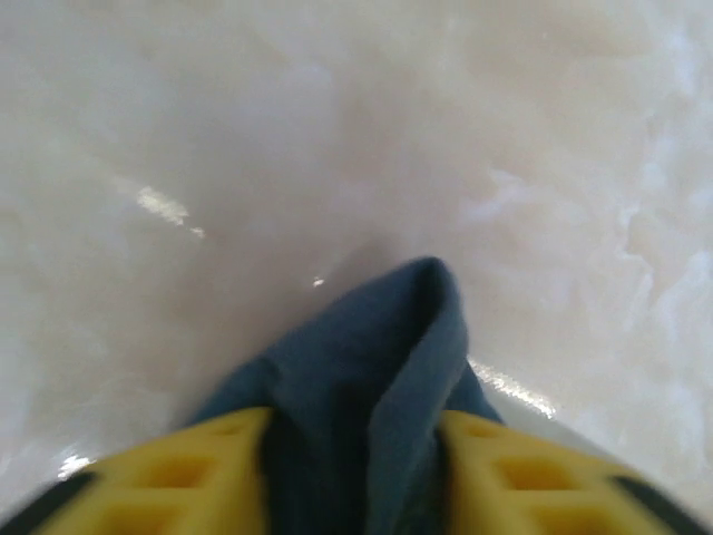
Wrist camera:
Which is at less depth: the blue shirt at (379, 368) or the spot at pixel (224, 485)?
The spot at pixel (224, 485) is nearer the lens.

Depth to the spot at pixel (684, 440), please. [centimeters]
Estimated at 12.4 centimeters.

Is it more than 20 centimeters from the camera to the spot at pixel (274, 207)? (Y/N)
N

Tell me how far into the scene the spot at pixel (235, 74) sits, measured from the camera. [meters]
Close to 0.088 meters.

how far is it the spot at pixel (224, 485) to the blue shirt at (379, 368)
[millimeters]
approx 39 millimeters

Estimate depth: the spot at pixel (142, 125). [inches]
Roughly 3.4 inches from the viewpoint.

